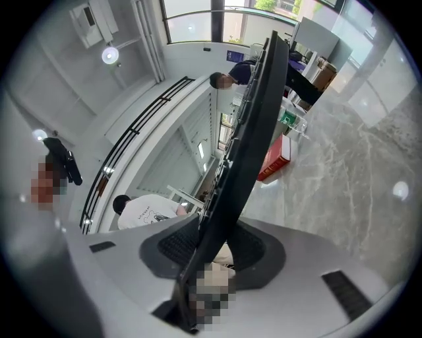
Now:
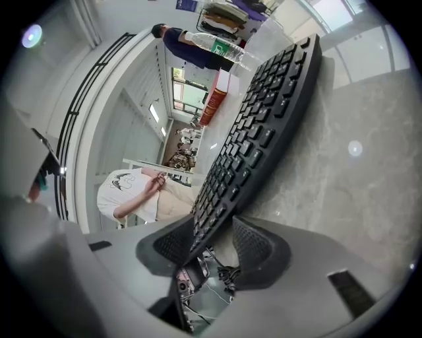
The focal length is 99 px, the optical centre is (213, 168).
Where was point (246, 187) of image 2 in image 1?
moved
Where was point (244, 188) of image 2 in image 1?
moved
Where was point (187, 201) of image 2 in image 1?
hidden
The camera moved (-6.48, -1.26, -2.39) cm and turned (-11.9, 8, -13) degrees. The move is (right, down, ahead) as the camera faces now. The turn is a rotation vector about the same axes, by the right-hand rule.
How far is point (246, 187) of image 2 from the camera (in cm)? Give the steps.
Match in image 1: it moved, so can't triangulate
Estimated depth ≈ 8.4 cm
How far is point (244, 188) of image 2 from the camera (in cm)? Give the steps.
Match in image 1: it moved, so can't triangulate
Estimated depth ≈ 8.6 cm
